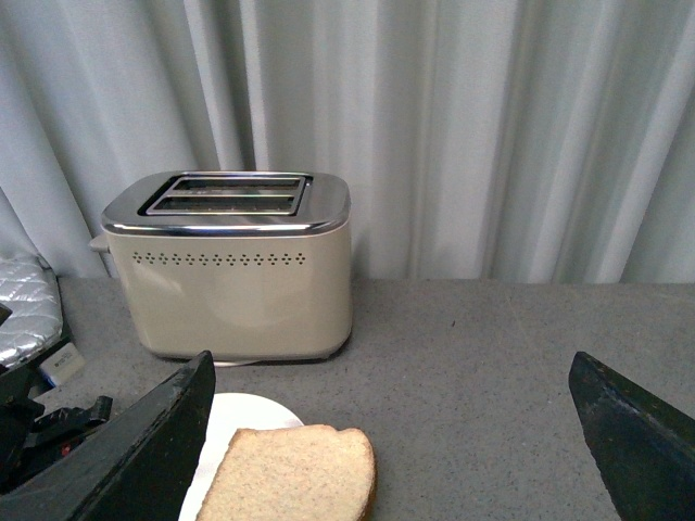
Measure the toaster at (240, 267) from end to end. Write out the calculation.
Real size ≈ 23.6 cm
Edge pixels: (116, 267), (350, 267)
Size in the image = 350 − 116 = 234 px
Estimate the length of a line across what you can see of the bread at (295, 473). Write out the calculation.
Real size ≈ 13.6 cm
Edge pixels: (216, 473), (375, 473)
Size in the image = 375 − 216 = 159 px
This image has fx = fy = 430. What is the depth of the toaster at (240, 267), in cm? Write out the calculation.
Distance = focal length × real size / size in the image = 430 × 23.6 / 234 = 43.4 cm
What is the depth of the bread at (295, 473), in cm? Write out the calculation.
Distance = focal length × real size / size in the image = 430 × 13.6 / 159 = 36.8 cm
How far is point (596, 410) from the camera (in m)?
0.089
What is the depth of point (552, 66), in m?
0.533
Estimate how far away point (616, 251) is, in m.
0.630
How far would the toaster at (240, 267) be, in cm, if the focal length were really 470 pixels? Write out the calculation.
Distance = focal length × real size / size in the image = 470 × 23.6 / 234 = 47.4 cm
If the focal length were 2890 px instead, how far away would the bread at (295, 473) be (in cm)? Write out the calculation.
Distance = focal length × real size / size in the image = 2890 × 13.6 / 159 = 247.2 cm
